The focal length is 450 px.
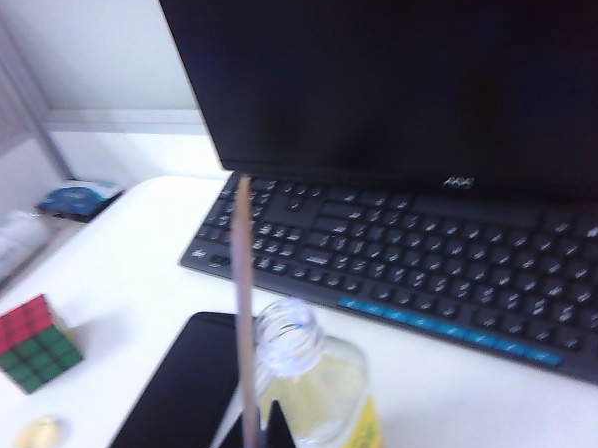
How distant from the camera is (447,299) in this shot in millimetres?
384

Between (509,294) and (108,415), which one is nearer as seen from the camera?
(509,294)

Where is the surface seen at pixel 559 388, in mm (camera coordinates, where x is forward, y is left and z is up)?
(328, -190, -120)

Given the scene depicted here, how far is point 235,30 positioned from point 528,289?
0.331 meters

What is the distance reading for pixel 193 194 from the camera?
26.34 inches

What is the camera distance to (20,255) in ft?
2.267

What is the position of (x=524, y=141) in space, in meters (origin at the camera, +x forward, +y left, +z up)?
(0.349, -0.174, 0.064)

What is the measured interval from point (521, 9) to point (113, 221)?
0.565 meters

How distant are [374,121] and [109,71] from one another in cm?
45.4

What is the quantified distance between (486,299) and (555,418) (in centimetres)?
9.7

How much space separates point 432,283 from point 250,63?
10.16 inches

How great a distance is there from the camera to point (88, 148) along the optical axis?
78.8cm

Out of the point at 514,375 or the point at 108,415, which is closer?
the point at 514,375

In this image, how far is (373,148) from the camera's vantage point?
42.0 centimetres

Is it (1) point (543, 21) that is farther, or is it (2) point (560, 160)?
(2) point (560, 160)

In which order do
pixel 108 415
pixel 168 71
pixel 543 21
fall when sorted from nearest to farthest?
pixel 543 21
pixel 108 415
pixel 168 71

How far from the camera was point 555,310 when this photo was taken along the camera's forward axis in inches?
13.65

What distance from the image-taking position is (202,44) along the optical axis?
435 mm

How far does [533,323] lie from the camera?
348 millimetres

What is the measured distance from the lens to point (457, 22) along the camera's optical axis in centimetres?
31.5

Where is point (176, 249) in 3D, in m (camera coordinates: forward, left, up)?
(0.573, 0.153, -0.032)

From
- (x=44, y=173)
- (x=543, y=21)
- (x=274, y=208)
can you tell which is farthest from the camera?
(x=44, y=173)

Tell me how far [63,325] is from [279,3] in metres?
0.368
